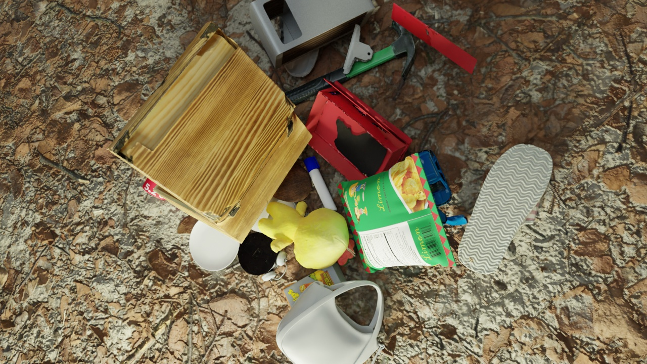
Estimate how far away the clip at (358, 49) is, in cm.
100.2
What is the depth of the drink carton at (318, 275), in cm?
98.0
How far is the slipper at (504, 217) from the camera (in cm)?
88.3
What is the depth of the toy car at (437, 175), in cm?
93.8
